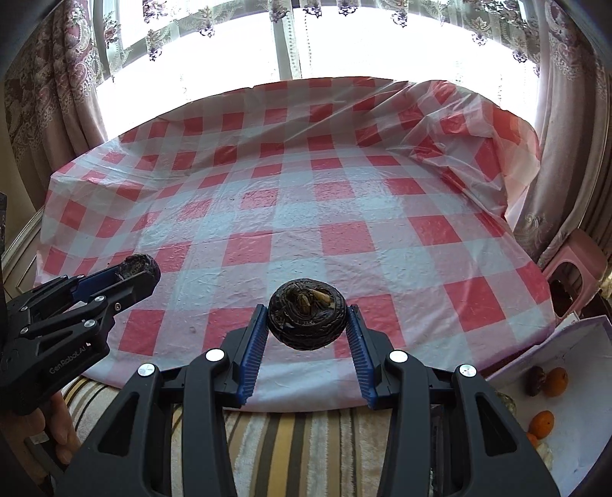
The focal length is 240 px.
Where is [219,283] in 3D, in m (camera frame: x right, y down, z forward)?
(-0.092, 0.032, 0.235)

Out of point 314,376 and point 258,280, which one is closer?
point 314,376

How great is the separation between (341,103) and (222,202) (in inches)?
15.25

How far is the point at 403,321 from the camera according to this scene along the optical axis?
0.182m

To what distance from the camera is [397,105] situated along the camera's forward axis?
41.3cm

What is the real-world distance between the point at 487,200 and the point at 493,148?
0.080 m

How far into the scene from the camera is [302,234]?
278 millimetres

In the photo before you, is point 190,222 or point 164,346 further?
point 190,222

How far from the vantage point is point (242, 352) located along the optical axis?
3.16 inches

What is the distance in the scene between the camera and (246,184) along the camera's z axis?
40.0 centimetres

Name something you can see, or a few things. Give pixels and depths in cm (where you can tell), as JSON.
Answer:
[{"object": "dark wrinkled fruit", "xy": [306, 319], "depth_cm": 10.6}, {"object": "white box", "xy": [585, 343]}]

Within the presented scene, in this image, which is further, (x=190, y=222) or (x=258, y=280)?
(x=190, y=222)

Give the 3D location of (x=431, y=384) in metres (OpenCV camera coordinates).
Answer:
(0.043, 0.045, 0.064)

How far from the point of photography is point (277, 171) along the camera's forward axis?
425 mm

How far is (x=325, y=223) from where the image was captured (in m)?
0.289

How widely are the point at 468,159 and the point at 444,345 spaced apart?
0.300 m

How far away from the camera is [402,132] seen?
1.381ft

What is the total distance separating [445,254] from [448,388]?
0.669 ft
